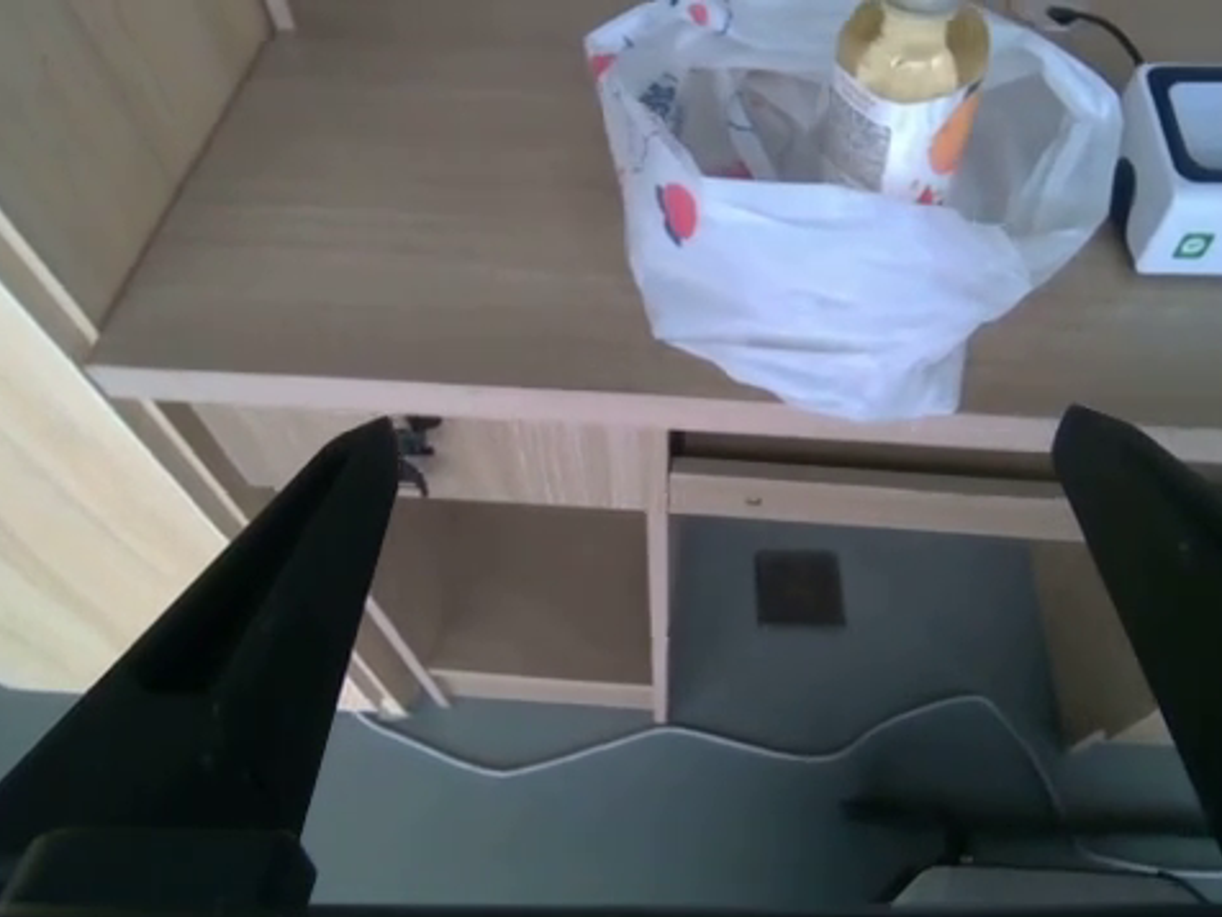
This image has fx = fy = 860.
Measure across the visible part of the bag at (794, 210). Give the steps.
Actual size ≈ 26.4 cm
Endpoints: (625, 210), (1107, 210)
Apparent size = 1107 − 625 = 482 px
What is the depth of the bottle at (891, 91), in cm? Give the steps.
Actual size ≈ 6.6 cm
Endpoints: (835, 78), (973, 110)
Apparent size = √((973 − 835)² + (110 − 78)²) = 142 px
Distance = focal length × actual size / apparent size = 860 × 6.6 / 142 = 40.0 cm
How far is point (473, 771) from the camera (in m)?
1.04
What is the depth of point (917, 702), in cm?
107.7
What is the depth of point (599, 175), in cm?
54.3
